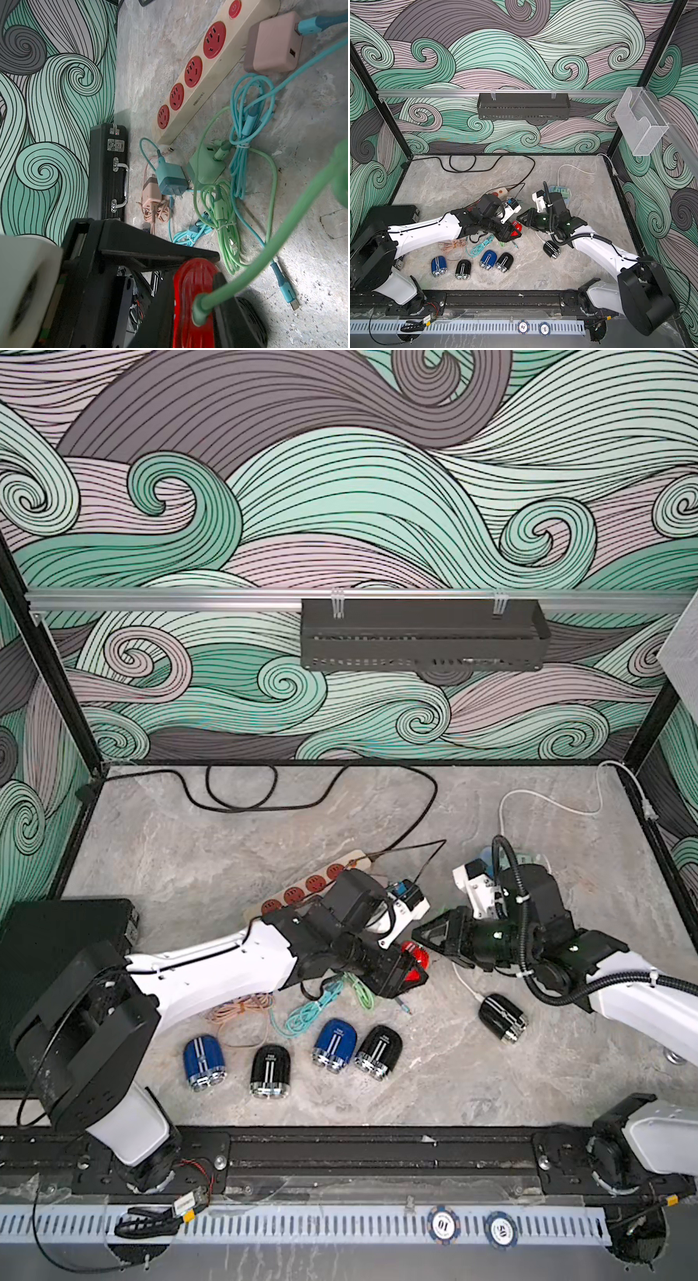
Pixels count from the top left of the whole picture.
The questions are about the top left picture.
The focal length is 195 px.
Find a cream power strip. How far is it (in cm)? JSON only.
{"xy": [196, 75], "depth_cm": 25.8}
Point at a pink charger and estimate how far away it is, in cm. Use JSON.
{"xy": [272, 44], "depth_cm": 18.0}
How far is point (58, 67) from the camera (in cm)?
58.9
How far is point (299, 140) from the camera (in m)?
0.184
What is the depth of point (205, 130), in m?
0.275
